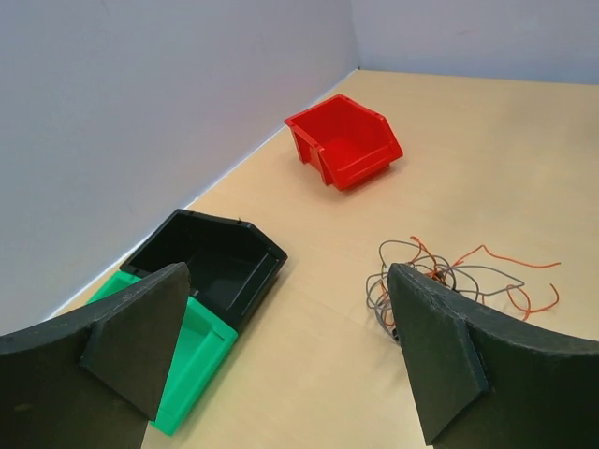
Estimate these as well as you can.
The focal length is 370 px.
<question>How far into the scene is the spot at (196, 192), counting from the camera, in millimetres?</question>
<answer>695</answer>
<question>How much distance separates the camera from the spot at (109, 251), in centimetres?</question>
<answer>60.6</answer>
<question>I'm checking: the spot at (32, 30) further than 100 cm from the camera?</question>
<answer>No.</answer>
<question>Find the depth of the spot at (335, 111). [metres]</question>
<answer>0.677</answer>
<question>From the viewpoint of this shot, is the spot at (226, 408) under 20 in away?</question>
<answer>Yes.</answer>
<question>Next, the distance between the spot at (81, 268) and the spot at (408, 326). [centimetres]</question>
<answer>60.2</answer>
